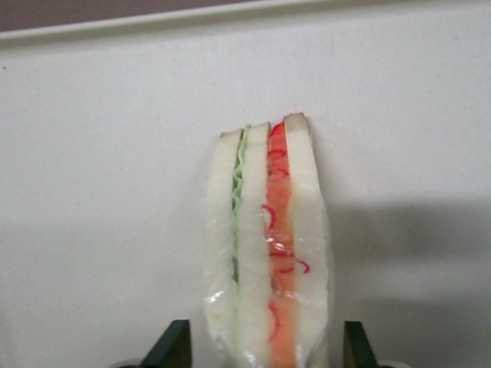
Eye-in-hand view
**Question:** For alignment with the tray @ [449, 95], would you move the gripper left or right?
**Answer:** right

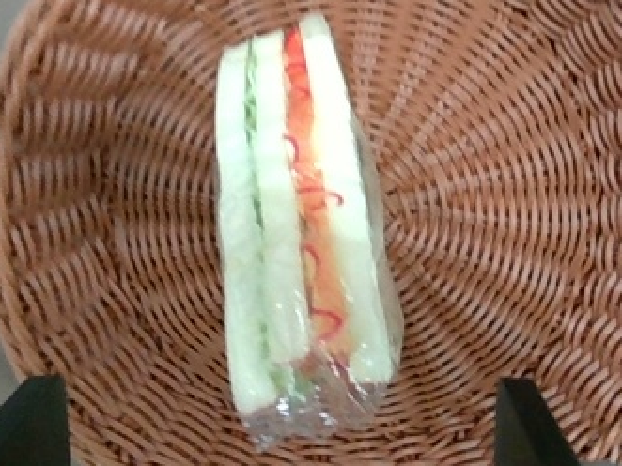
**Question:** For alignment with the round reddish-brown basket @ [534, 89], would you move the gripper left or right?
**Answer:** right

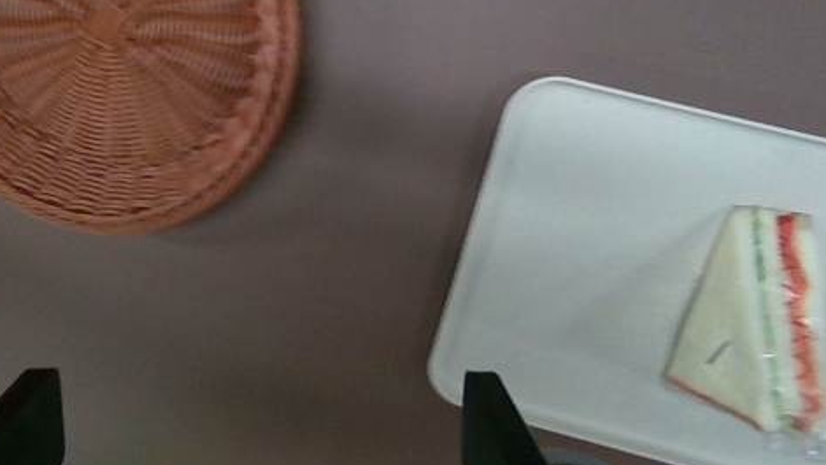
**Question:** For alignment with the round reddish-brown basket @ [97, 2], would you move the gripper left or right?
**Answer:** left

